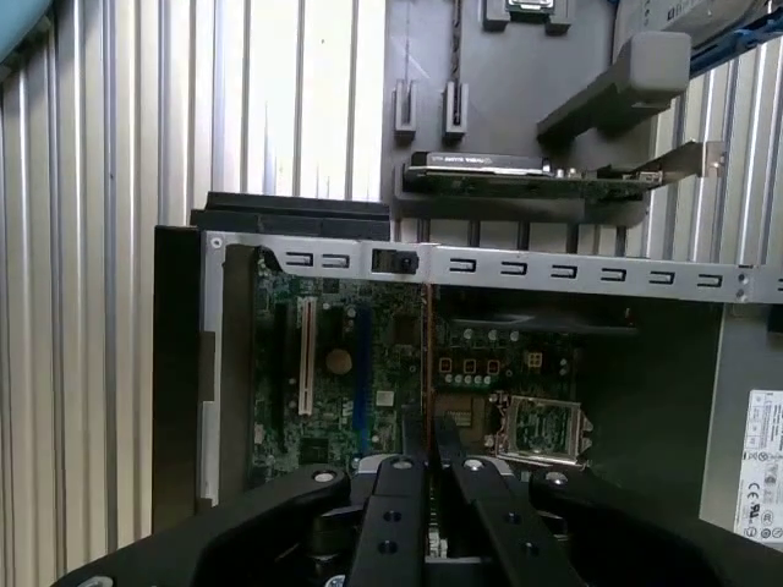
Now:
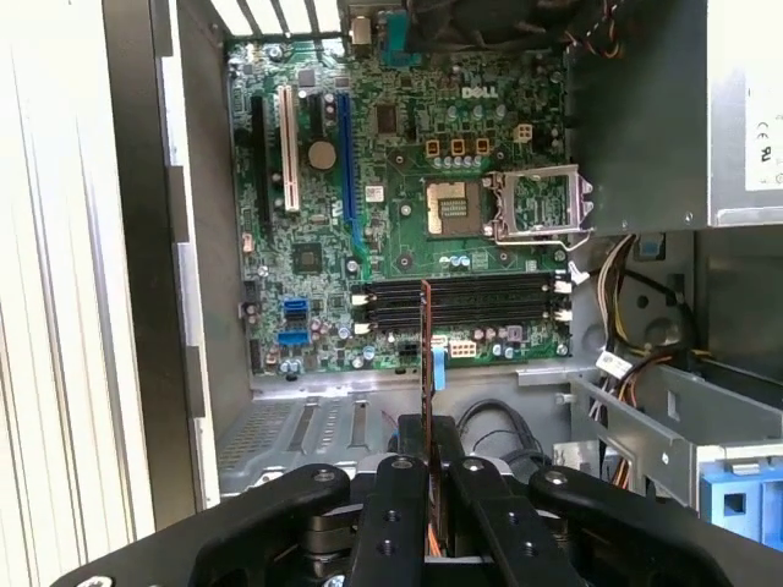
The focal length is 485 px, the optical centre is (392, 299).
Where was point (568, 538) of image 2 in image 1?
on the gripper
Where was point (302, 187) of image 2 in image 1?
[316, 388]
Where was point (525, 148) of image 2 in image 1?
[533, 370]
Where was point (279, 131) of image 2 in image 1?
[300, 336]
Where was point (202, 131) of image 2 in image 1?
[227, 360]
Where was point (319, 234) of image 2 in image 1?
[328, 430]
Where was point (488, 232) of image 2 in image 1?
[489, 444]
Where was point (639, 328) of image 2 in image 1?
hidden
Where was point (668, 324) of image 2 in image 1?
hidden
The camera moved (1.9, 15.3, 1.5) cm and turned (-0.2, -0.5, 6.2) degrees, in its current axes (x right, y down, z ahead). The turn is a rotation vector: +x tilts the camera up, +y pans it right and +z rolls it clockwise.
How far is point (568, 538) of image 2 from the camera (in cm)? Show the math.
Match in image 1: it moves with the camera, so can't triangulate
Depth by eye ≈ 10.4 cm
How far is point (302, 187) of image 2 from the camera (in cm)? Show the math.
Match in image 1: (316, 388)
Lens distortion: small
Corrected for the turn = (316, 388) rotated by (0.2, 0.5, -6.2) degrees = (330, 394)
Parallax in y = 394 - 187 = 207 px
Pixels from centre = 394 - 299 = 95 px
Depth = (focal length · move down - pixels from centre · move ahead) / parallax = (485 · 15.3 - 95 · 1.5) / 207 = (7420.5 - 142.5) / 207 = 7278 / 207 = 35.2 cm
